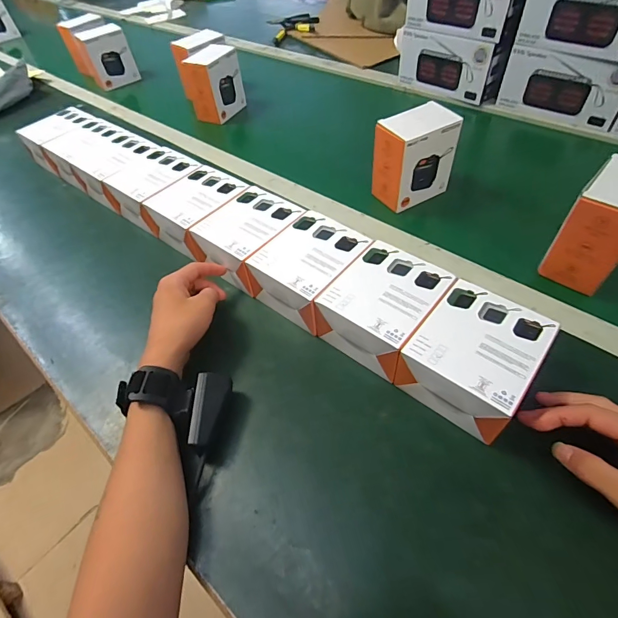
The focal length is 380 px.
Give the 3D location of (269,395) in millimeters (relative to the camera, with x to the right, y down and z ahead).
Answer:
(-40, 87, 378)

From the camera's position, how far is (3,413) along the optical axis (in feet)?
3.849

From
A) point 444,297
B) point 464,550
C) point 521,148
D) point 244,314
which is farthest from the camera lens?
point 521,148

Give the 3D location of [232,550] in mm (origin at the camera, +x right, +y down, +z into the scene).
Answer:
(-60, 189, 296)

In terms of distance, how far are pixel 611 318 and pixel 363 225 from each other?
462 mm

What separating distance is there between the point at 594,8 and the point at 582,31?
0.029 metres

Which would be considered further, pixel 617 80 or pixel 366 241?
pixel 617 80

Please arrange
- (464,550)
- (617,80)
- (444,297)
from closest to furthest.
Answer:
(464,550) < (444,297) < (617,80)

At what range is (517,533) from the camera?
0.292m

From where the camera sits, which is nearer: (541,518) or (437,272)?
(541,518)

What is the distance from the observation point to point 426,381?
1.091ft

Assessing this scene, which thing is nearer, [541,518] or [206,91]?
[541,518]

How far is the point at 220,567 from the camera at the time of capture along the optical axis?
288 mm

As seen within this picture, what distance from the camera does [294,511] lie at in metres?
0.313

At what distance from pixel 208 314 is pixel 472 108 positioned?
2.181ft

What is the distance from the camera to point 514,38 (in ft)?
2.066

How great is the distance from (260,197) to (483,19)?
1.690 ft

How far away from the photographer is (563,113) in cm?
65.1

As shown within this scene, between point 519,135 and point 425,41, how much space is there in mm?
252

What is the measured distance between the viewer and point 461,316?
0.348 m

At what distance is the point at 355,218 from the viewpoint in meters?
0.547

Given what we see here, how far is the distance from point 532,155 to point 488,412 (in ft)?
2.035

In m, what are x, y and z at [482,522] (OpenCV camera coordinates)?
(0.137, 0.169, 0.297)
